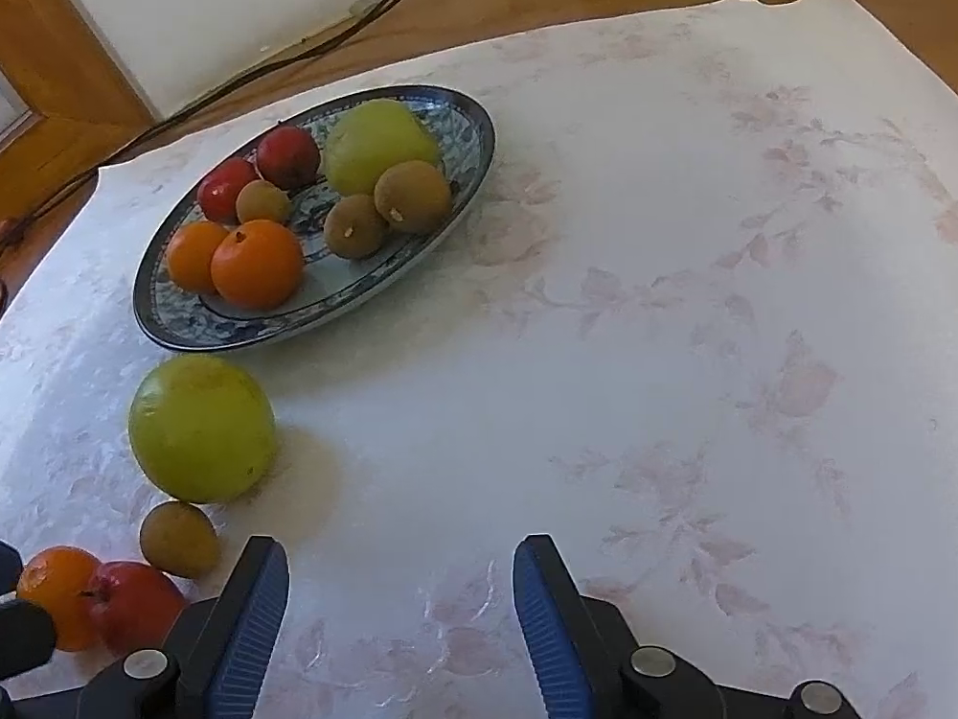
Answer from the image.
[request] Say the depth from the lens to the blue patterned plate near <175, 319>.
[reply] Approx. 23.8 centimetres
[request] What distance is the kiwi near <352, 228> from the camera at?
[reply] Approx. 20.8 centimetres
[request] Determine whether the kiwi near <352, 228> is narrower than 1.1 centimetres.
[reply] No
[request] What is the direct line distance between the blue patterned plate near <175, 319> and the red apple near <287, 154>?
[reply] Approx. 9.4 centimetres
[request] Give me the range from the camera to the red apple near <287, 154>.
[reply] Approx. 25.8 centimetres
